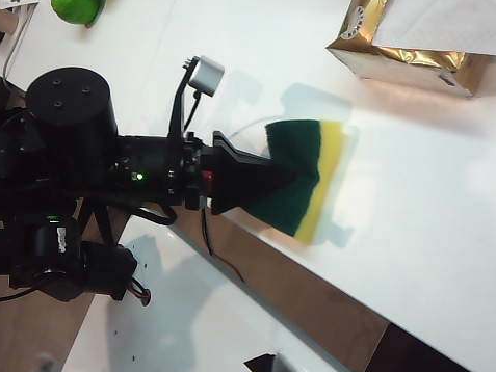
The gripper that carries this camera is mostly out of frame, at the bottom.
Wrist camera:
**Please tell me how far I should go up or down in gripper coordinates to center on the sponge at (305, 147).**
The gripper should go 0.111 m down.

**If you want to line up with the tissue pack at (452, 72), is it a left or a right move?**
The answer is right.

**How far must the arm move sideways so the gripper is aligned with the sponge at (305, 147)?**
Approximately 0.084 m to the right.

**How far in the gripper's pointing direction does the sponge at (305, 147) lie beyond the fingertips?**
0.309 m more.

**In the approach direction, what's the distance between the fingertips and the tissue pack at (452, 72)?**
Still 0.228 m.

